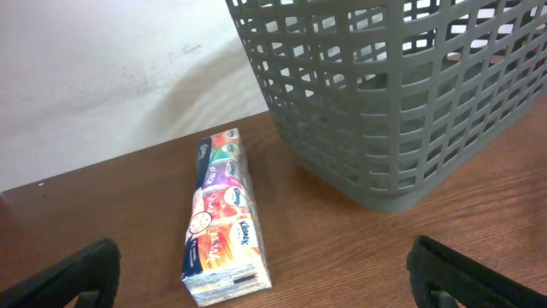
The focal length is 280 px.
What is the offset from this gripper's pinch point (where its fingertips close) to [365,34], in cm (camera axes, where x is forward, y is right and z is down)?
(8.7, 6.1, -11.3)

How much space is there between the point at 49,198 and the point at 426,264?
673 millimetres

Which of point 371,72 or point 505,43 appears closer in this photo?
point 371,72

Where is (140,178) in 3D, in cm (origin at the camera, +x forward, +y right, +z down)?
(51.7, -25.0, 4.4)

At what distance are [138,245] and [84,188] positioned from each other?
26.1cm

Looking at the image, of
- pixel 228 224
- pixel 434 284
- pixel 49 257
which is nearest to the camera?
pixel 434 284

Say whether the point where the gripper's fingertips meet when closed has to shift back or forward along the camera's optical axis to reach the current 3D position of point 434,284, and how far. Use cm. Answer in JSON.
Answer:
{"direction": "back", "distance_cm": 2.7}

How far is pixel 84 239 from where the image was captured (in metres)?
0.41

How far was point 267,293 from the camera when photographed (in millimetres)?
267

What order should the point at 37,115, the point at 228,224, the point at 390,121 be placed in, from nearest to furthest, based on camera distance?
the point at 390,121 → the point at 228,224 → the point at 37,115

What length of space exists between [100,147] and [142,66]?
212mm

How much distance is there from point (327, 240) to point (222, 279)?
0.389ft

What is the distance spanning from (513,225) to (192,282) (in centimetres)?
30.6

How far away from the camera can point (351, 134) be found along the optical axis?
9.98 inches

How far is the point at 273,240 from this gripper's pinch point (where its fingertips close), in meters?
0.23

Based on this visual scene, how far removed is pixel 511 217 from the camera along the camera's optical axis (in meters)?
0.27

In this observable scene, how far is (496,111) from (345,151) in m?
0.18

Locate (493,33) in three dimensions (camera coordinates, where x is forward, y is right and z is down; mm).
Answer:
(220, 175, -97)

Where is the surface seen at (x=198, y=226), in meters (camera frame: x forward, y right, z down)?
(0.285, -0.077, 0.073)

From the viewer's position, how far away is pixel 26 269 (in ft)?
1.25

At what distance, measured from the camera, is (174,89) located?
57.3 cm

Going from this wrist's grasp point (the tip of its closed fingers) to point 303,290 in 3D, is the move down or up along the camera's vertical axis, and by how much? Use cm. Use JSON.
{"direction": "down", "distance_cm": 9.4}

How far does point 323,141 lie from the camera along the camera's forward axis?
30.0cm

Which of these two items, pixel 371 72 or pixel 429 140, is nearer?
pixel 371 72

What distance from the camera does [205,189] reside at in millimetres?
331

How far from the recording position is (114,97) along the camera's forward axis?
560mm
